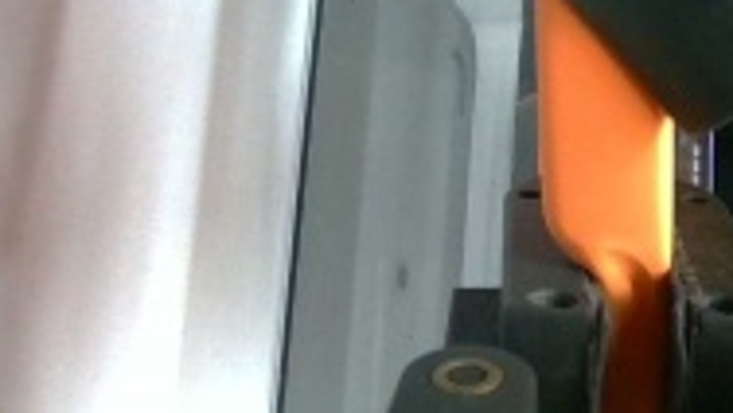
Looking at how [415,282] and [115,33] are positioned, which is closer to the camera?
[115,33]

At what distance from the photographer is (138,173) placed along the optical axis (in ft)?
0.509

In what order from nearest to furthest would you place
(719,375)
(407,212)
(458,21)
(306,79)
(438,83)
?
1. (719,375)
2. (306,79)
3. (407,212)
4. (438,83)
5. (458,21)

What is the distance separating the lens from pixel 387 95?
0.878 feet

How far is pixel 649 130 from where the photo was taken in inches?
2.85

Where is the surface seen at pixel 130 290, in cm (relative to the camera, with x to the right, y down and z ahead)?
(-3.9, 1.4, 15.4)

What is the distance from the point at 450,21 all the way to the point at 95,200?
21.2 cm

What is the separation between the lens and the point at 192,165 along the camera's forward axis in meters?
0.170

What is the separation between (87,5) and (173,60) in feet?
0.079

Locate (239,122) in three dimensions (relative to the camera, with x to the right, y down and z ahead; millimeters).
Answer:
(-26, -18, 186)

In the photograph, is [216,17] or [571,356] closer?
[571,356]

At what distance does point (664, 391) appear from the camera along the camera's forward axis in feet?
0.254

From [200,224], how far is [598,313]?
0.113m

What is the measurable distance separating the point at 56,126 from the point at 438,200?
0.669 ft

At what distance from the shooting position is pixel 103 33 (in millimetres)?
146

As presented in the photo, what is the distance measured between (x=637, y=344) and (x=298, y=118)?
14.4 centimetres

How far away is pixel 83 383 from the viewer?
0.473 ft

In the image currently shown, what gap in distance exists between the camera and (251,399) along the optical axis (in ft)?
0.639

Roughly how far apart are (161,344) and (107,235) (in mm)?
26

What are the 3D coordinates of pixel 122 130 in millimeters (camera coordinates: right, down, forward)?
(-40, -13, 151)

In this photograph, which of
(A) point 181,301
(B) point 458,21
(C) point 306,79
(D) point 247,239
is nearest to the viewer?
(A) point 181,301

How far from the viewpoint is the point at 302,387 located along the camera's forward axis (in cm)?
21.6
